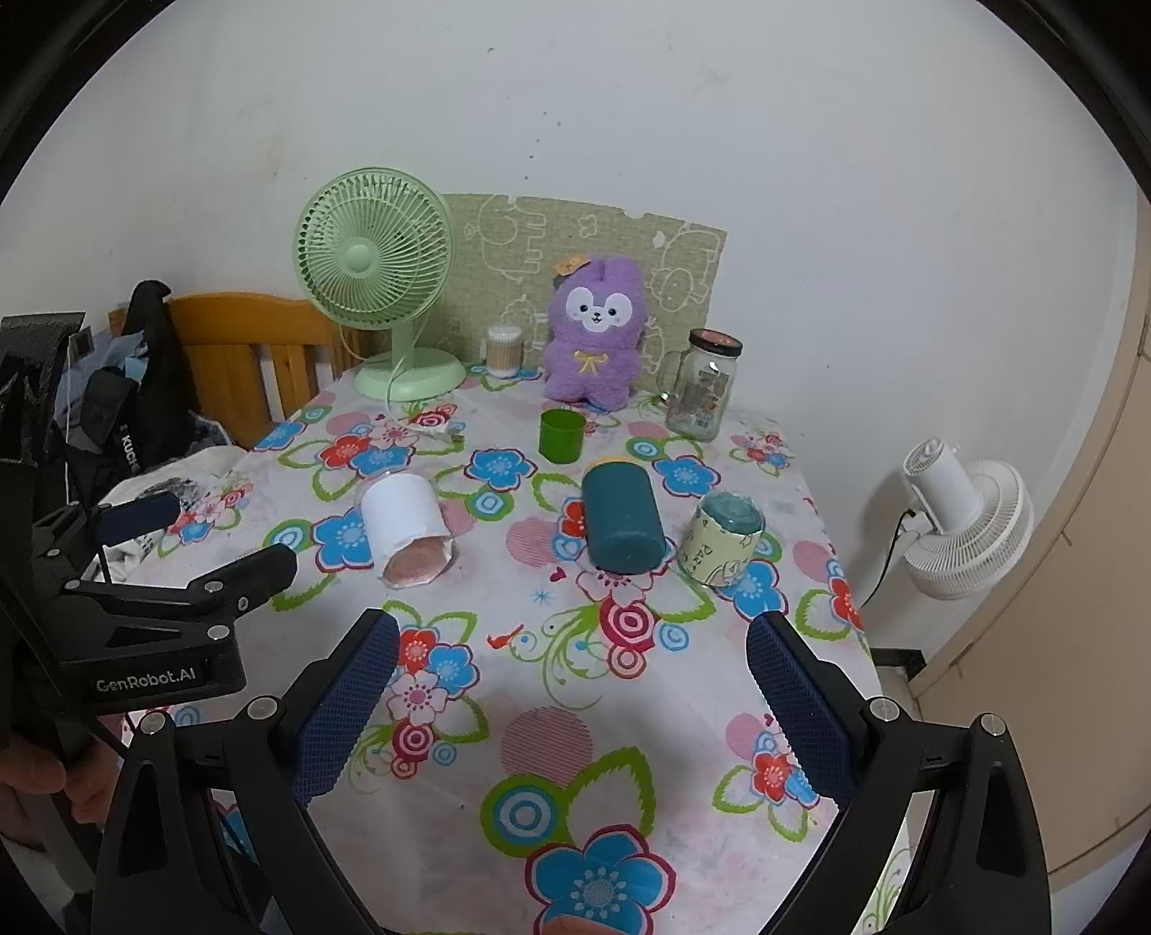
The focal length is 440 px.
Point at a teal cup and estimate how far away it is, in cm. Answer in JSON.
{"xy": [624, 523], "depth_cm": 35.8}
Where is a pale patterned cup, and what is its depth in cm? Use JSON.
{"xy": [721, 540], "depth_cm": 34.5}
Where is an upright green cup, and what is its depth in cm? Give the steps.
Position in the image: (562, 435)
Endpoints: (538, 434), (584, 437)
Span in the image = √((584 − 538)² + (437 − 434)²) = 46 px
Real span ≈ 5.1 cm
Depth = focal length × real span / span in the image = 440 × 5.1 / 46 = 48.8 cm
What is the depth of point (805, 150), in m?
0.440
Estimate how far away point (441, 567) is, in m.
0.355
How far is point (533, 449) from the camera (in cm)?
52.5
